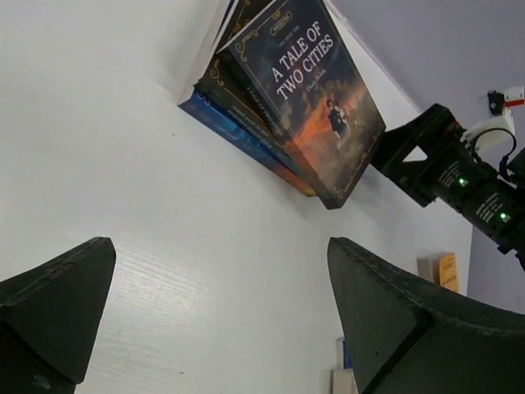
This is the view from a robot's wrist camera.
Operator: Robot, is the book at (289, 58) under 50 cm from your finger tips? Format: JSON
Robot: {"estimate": true}
